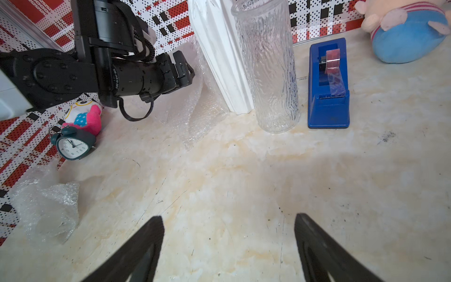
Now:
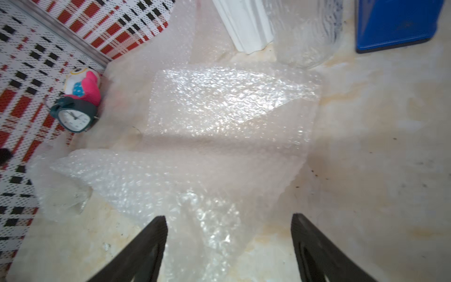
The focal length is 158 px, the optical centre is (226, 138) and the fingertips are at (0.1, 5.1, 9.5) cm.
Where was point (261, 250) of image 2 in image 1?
[241, 270]
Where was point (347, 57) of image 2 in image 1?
[303, 129]
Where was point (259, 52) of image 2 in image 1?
[246, 115]
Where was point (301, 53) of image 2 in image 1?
[273, 122]
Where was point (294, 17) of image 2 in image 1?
[269, 98]
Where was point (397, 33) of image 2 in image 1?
[329, 121]
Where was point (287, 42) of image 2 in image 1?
[264, 112]
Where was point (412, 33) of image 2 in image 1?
[337, 123]
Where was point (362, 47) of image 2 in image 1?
[311, 125]
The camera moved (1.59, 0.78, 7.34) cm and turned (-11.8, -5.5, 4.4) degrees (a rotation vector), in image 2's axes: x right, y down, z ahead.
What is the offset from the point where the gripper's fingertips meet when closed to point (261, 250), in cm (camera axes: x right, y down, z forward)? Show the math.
Same point in image 1: (241, 270)
Lens distortion: small, but non-square pixels can throw off triangulation
Depth ≈ 16.6 cm
Right of the camera ≈ 3.7 cm
Down from the camera ≈ 11.0 cm
Offset = (right, down, depth) − fingertips = (3.7, 11.0, 16.6) − (0.1, 5.1, 9.5) = (3.6, 5.9, 7.1) cm
Would the fingertips close on that exact spot? no
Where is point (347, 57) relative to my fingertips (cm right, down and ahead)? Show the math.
Same point in image 1: (303, 129)
Lens distortion: small, but non-square pixels can throw off triangulation
Depth ≈ 19.7 cm
Right of the camera ≈ 15.1 cm
Down from the camera ≈ -9.5 cm
Offset = (right, down, depth) − fingertips = (15.1, -9.5, 19.7) − (0.1, 5.1, 9.5) = (15.0, -14.6, 10.2) cm
Would the fingertips close on that exact spot? no
